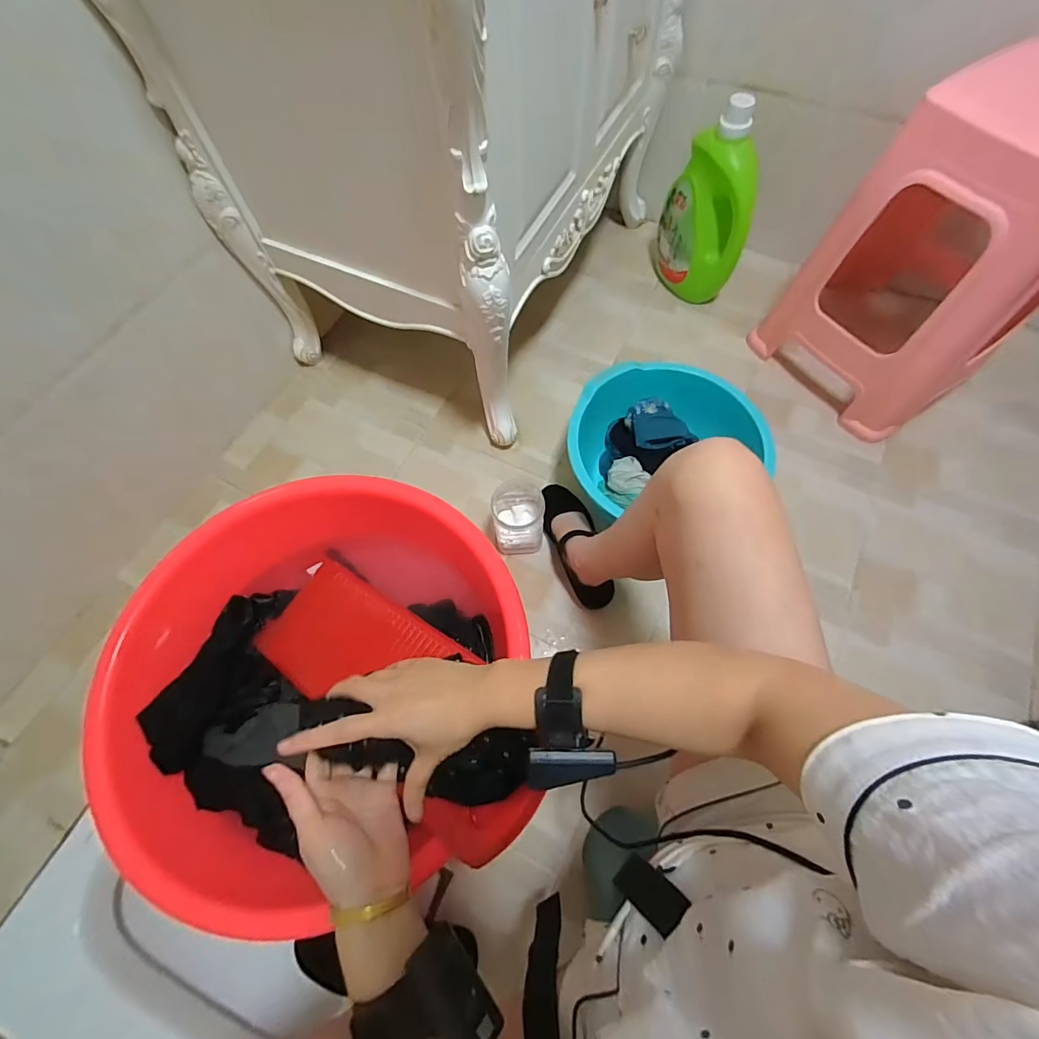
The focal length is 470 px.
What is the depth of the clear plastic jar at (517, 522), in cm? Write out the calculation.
Endpoints: (517, 478), (517, 554)
Real size ~ 13.9 cm
Size in pixels = 554 - 478 = 76 px
Depth = focal length * real size / size in pixels = 470 * 13.9 / 76 = 86.0 cm
